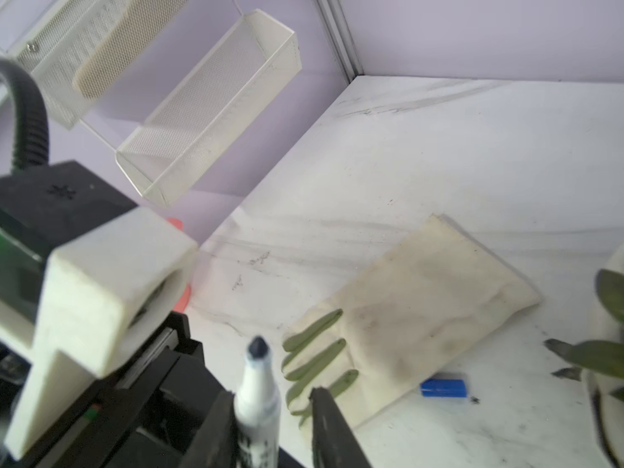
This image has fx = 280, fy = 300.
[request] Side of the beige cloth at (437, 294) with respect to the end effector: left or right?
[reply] right
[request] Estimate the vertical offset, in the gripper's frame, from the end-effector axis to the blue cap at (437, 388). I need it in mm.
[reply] down 128
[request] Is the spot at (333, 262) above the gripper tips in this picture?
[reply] yes
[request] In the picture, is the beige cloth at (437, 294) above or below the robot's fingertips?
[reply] above
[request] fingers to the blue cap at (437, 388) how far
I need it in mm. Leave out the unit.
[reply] 219
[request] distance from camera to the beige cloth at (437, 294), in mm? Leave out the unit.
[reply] 286
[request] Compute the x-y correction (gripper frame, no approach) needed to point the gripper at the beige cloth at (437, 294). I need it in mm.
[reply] right 171; down 84
